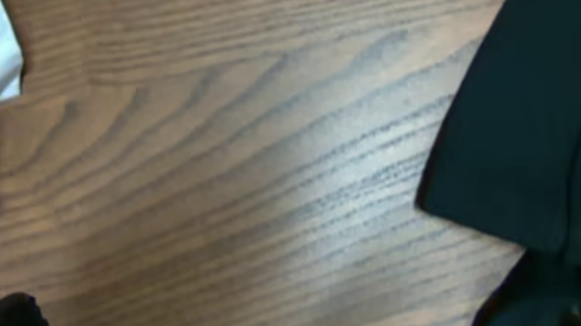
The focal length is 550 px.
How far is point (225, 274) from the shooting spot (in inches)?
9.11

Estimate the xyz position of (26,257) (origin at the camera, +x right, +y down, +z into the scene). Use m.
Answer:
(-0.109, 0.039, 0.232)

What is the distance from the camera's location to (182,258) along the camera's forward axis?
0.761 feet

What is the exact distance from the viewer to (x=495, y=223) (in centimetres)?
23.2

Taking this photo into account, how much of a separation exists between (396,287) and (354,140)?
64 mm

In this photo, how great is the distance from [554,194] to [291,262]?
0.376 feet

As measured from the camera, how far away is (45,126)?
0.775 ft

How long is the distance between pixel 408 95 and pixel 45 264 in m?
0.17

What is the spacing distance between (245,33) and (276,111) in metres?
0.04

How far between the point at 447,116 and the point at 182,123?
114mm

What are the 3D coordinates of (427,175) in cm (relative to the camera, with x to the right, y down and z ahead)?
(5.8, 0.5, 23.4)

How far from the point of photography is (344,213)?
234mm

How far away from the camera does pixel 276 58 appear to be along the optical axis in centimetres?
23.9

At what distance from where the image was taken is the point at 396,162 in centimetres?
23.6

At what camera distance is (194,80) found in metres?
0.24

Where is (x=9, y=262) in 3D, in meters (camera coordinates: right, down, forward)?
(-0.116, 0.041, 0.231)

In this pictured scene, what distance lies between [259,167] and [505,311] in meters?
0.12

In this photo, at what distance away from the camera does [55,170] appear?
0.770 feet
